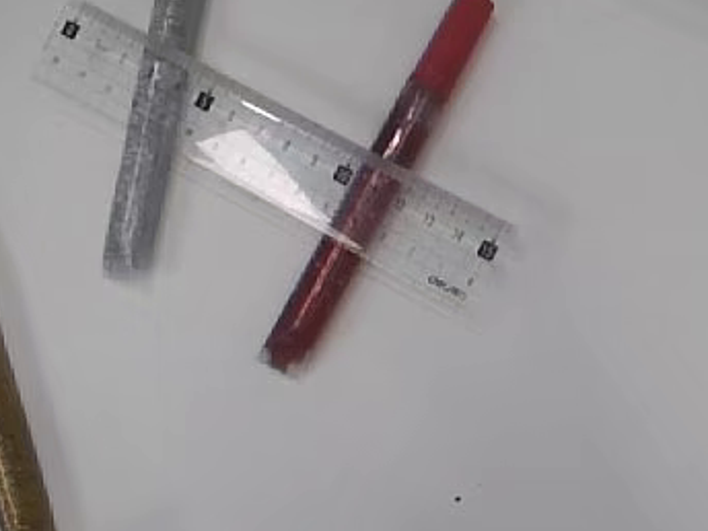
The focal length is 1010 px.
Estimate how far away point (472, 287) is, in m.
0.30
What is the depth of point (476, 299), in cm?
31.5
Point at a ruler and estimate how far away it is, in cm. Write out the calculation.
Position in the image: (443, 248)
Edge pixels: (252, 197), (296, 113)
Apparent size = √((296 - 252)² + (197 - 113)²) = 95 px
Actual size ≈ 2.9 cm
Distance = focal length × actual size / apparent size = 1010 × 2.9 / 95 = 30.8 cm
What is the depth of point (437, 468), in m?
0.32
